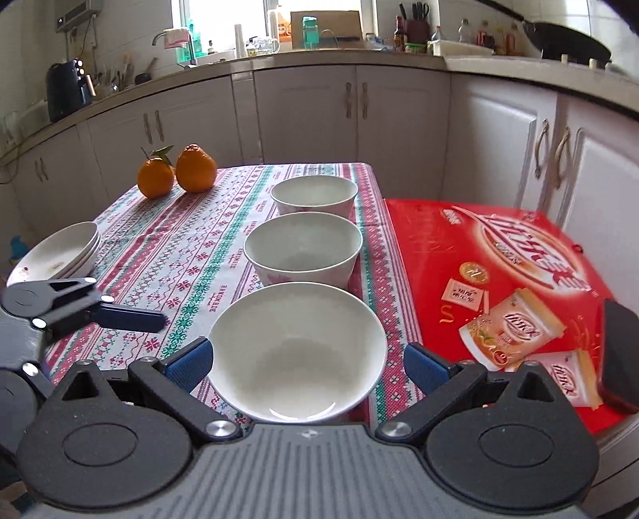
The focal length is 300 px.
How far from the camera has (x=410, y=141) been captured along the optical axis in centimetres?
106.0

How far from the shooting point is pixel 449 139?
1.02 metres

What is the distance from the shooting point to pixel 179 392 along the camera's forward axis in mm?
70

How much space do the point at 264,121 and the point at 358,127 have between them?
1.201ft

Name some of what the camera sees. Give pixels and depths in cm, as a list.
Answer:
- red snack box (499,280): 30.2 cm

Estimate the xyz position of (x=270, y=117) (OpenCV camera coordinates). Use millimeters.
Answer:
(-149, -601, 1024)

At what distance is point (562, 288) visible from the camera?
0.28 metres

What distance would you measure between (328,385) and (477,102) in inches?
38.69

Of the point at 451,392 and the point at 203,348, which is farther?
the point at 203,348

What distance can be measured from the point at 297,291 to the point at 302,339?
36 mm

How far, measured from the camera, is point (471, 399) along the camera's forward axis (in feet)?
0.24

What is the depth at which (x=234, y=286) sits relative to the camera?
30.6cm

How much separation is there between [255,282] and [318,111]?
940mm

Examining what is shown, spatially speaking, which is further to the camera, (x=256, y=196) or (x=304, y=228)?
(x=256, y=196)

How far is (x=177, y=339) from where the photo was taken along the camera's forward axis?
25.0cm

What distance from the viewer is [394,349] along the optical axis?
0.23 metres

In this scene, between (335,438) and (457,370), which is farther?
(457,370)

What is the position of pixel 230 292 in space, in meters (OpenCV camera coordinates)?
(-0.082, 0.018, 0.298)
